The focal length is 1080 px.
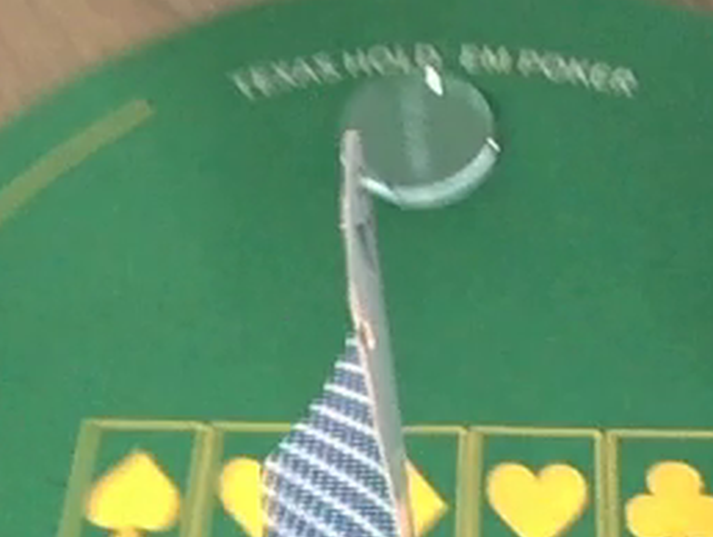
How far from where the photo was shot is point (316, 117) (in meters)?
0.448

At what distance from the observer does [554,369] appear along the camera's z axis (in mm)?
372

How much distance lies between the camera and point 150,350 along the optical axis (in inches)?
15.70

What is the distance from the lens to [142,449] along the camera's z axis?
14.84 inches

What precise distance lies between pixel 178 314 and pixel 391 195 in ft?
0.302

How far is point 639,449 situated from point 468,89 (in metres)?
0.163

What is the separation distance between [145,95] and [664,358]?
0.243m

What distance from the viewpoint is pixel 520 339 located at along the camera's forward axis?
38.1 centimetres

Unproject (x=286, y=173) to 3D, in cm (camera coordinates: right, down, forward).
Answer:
(-2.7, -3.7, 43.5)

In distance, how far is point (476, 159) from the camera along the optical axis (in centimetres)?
41.6

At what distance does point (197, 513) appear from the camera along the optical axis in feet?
1.184

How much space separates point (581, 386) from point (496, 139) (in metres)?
0.111

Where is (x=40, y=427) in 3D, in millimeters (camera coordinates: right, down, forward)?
(-112, 57, 387)

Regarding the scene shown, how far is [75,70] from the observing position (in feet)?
1.587

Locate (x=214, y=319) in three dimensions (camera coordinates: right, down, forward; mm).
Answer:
(-52, 20, 402)

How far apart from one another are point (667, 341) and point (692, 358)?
0.010 meters

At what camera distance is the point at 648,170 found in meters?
0.413
